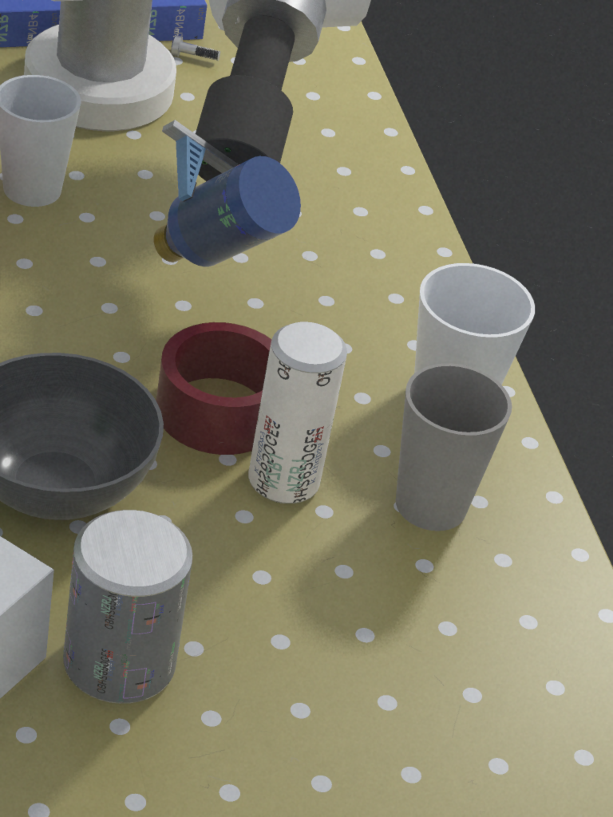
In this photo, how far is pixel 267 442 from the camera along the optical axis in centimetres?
142.3

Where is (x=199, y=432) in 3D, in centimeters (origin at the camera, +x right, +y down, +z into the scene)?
(-7.8, 1.8, 147.5)

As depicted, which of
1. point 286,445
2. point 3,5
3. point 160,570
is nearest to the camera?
point 160,570

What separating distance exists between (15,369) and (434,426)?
306mm

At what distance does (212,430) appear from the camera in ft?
4.826

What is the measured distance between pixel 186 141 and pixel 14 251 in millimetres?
200

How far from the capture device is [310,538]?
1436 mm

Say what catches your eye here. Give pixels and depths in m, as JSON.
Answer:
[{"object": "bottle", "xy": [231, 214], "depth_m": 1.474}]

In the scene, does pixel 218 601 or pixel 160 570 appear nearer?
pixel 160 570

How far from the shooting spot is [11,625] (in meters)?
1.247

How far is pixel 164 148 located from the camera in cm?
177.1

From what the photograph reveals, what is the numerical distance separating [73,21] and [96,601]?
68.5 centimetres

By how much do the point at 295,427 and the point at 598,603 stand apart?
0.250 metres

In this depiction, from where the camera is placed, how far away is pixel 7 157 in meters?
1.652

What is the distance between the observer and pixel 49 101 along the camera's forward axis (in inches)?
65.87

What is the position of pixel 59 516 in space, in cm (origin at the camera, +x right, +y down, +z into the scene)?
(-16.9, 7.4, 137.6)

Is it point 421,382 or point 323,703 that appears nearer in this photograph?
point 323,703

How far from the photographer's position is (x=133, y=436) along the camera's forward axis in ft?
4.747
